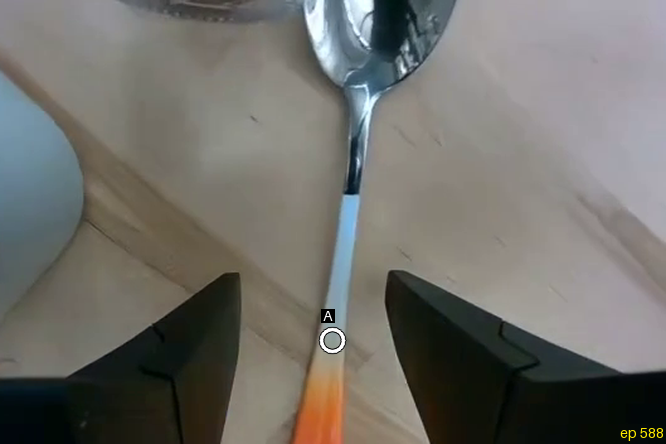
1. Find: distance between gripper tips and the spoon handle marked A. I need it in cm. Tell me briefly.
The gap is 1.3 cm.
